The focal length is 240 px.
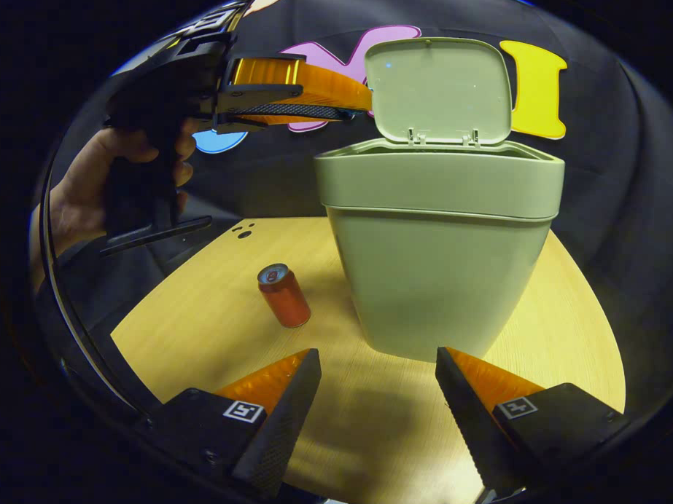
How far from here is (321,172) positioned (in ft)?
0.543

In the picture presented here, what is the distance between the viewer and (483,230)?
13.0 centimetres

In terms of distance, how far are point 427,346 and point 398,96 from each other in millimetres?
374

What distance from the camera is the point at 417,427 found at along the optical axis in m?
0.186

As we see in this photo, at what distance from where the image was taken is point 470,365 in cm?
10.1

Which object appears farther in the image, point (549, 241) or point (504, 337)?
point (549, 241)

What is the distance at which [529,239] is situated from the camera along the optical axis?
11.8cm

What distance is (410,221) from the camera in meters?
0.153

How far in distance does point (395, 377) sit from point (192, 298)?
20.63 inches

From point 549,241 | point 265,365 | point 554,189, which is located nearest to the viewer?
point 554,189

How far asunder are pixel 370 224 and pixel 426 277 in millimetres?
67

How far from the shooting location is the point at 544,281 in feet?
1.019

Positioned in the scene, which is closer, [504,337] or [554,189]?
[554,189]

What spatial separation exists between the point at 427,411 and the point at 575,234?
0.670m

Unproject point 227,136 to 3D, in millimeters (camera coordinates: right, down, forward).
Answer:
(-332, -374, 553)

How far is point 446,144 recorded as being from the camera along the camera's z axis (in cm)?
25.7

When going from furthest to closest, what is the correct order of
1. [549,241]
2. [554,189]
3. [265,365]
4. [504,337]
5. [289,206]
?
[289,206]
[549,241]
[265,365]
[504,337]
[554,189]

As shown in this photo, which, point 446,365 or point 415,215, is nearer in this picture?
point 446,365

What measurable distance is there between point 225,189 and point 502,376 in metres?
0.909

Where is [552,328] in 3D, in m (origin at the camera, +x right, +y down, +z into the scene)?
(0.325, 0.138, 0.227)

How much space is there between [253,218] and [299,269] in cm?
48.7

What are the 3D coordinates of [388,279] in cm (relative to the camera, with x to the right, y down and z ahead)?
(4.5, 2.7, 19.9)

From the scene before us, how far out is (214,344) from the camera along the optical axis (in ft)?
1.237
